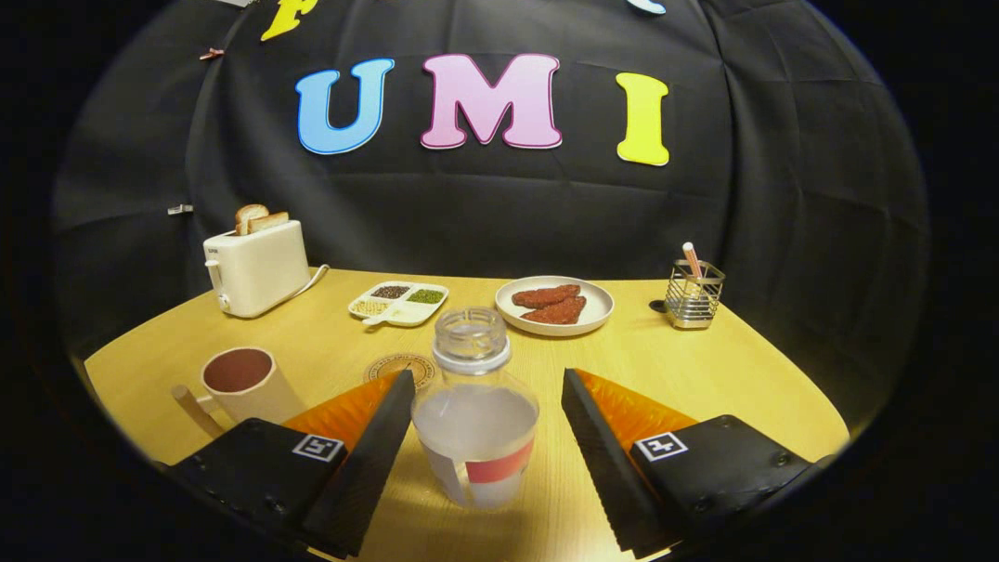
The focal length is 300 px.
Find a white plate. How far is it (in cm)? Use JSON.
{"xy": [592, 325], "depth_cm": 38.5}
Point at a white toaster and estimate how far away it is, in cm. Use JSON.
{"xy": [258, 269], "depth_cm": 42.4}
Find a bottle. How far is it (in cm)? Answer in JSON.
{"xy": [476, 404], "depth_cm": 11.4}
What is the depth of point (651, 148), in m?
0.67
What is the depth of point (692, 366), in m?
0.29
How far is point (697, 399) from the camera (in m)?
0.23
